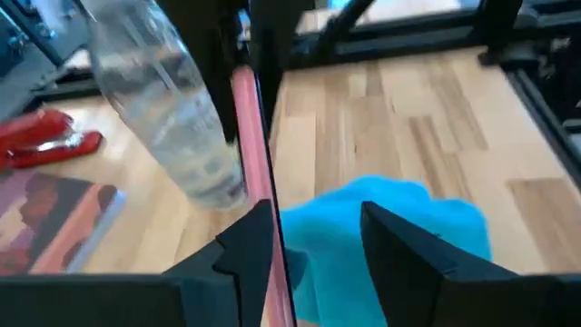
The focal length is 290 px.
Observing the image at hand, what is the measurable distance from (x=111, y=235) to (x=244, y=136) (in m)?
0.26

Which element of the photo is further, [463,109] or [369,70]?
[369,70]

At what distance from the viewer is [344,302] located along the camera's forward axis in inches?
8.08

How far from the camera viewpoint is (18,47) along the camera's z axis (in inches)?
112.65

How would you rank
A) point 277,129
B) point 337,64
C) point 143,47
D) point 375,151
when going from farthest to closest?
point 337,64
point 277,129
point 375,151
point 143,47

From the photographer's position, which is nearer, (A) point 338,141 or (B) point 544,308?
(B) point 544,308

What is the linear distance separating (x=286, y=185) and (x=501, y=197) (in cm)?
19.5

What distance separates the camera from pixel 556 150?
0.27 meters

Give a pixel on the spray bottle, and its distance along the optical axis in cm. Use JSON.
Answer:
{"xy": [163, 108], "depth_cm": 20.7}

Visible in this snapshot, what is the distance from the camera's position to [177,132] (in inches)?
8.81

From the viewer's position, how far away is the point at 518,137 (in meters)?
0.28

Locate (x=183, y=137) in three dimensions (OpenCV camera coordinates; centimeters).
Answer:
(-8.5, -2.2, 22.9)

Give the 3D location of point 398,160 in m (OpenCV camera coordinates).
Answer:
(0.108, -0.006, 0.296)

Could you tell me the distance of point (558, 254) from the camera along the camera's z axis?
219mm

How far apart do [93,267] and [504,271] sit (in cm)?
34.3

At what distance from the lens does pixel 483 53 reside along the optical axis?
0.36 meters

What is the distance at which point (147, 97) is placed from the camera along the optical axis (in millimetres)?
200

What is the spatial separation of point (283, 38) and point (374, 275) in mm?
102
